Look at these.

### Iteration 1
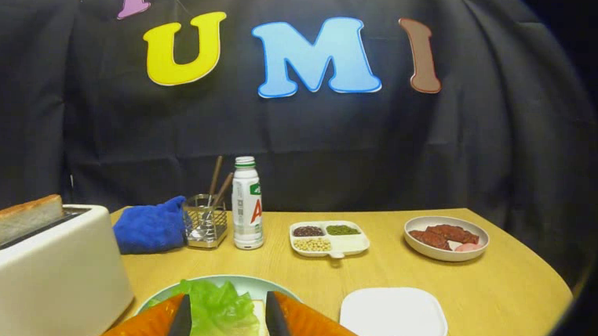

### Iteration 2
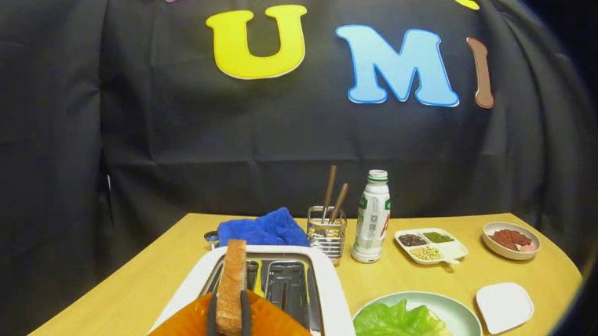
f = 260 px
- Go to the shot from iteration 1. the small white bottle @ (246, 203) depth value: 48.3 centimeters
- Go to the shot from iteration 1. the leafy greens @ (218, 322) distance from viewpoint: 20.0 centimeters

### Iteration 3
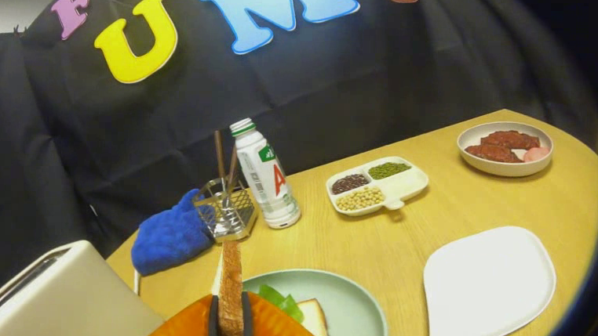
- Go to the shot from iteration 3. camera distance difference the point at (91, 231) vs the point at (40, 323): 71.9 centimeters
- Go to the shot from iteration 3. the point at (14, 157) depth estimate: 51.5 centimeters
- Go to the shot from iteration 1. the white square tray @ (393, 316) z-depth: 27.1 centimeters
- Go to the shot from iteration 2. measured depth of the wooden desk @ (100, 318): 23.6 centimeters
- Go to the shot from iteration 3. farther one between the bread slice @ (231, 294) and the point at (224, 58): the point at (224, 58)
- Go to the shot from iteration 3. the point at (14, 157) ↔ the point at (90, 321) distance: 98.4 centimeters
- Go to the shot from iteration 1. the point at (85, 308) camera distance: 16.2 centimeters
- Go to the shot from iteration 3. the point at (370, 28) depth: 55.0 centimeters
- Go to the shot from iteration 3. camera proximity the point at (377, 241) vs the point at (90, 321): the point at (90, 321)
